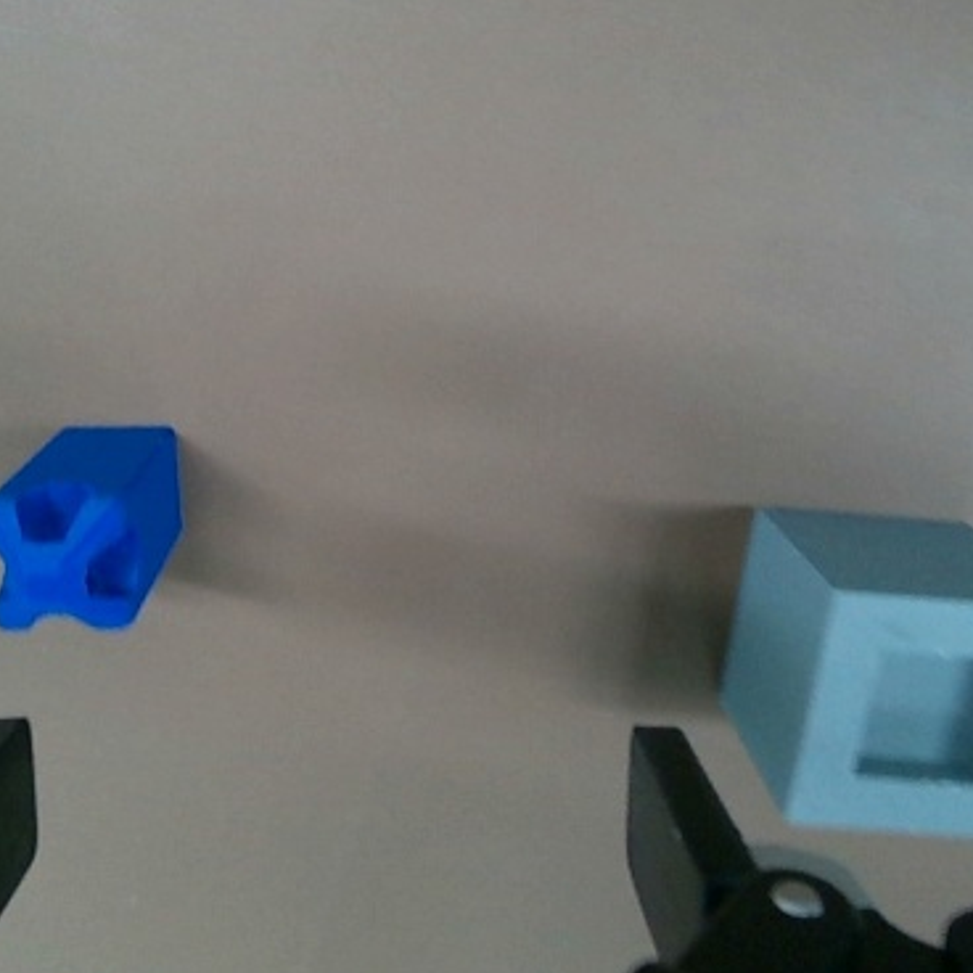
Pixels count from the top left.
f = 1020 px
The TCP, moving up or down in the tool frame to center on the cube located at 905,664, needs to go 2.9 inches down.
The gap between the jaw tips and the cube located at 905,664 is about 10.7 inches.
